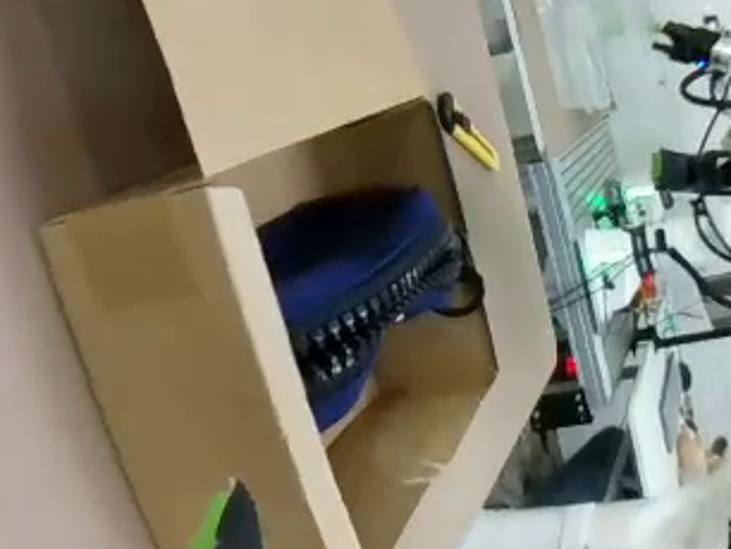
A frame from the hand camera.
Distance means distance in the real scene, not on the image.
Query: How far would I have to move to get from the point at [562, 22] to the point at [39, 354] in a straight line? Reply in plain English.
Result: I'd say 1.846 meters.
Query: Give a pixel on the pouch, and its distance along the optical axis in m.
Result: [359, 282], 0.364 meters
